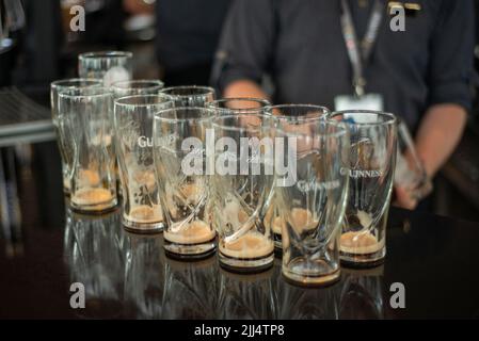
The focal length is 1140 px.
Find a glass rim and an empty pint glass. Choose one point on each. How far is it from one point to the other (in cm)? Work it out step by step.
Glass rim: pixel (322, 134), depth ≈ 121.8 cm
Empty pint glass: pixel (313, 199), depth ≈ 124.4 cm
Difference in the image plane ≈ 7.0 cm
Depth difference = 124.4 - 121.8 = 2.6 cm
Straight-line distance = √(difference in the image plane² + depth difference²) = √(7.0² + 2.6²) = 7.5 cm
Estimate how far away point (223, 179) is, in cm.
127.9
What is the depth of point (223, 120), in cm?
127.4
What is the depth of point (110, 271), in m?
1.298
